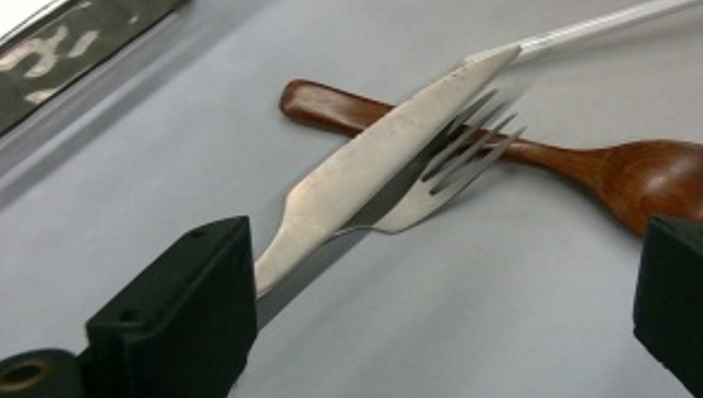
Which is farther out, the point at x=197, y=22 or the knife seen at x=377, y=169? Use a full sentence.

When the point at x=197, y=22 and the knife seen at x=377, y=169 are compared by camera distance, the farther is the point at x=197, y=22.

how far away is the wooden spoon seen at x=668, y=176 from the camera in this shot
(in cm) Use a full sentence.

From where the picture was taken, the wooden spoon seen at x=668, y=176 is about 16.5 centimeters away.

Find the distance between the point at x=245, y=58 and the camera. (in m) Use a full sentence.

The point at x=245, y=58 is at a depth of 0.213 meters.

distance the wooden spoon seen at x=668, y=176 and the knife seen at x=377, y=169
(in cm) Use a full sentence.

Measured point to point, the wooden spoon seen at x=668, y=176 and the knife seen at x=377, y=169 are 9.8 centimeters apart.

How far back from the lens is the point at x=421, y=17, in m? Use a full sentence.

The distance from the camera to the point at x=421, y=17 is 0.214 meters.

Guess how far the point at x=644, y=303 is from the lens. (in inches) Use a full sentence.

Measured from the camera, the point at x=644, y=303 is 3.5 inches away.

